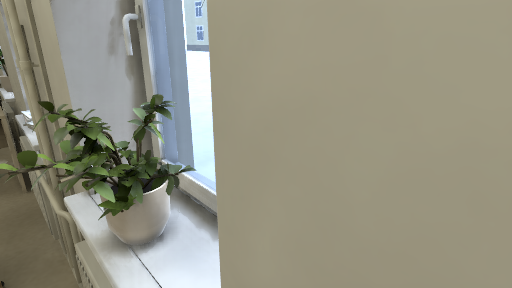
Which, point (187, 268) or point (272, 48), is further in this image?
point (187, 268)

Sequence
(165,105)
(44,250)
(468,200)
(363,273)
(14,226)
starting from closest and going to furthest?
(468,200)
(363,273)
(165,105)
(44,250)
(14,226)

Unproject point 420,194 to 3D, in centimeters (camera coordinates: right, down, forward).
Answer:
(10.6, 3.2, 19.0)

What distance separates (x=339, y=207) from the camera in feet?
0.789

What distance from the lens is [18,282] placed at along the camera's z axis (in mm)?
1698

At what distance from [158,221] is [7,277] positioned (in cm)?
164.1

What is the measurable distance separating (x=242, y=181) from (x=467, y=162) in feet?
0.711

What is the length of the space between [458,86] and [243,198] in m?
0.237

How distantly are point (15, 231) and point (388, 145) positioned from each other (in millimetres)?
2753

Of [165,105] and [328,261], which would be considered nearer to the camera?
[328,261]

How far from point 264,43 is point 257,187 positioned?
146mm

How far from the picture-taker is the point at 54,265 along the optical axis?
1826mm

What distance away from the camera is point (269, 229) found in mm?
317

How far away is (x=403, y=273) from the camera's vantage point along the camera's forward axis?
0.693 feet

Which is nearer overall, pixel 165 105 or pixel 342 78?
pixel 342 78

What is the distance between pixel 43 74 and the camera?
112.5 cm

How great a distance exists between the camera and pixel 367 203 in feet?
0.723

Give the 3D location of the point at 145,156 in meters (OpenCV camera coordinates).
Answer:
(-0.301, 0.034, 0.804)

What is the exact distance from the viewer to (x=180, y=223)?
2.896 ft

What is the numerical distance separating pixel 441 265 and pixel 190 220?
791 millimetres

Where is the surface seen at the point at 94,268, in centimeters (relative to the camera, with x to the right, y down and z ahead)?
(-49.2, 37.9, 90.1)

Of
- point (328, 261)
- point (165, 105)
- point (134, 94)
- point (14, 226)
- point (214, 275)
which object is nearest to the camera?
point (328, 261)

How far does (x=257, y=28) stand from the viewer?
0.863 feet
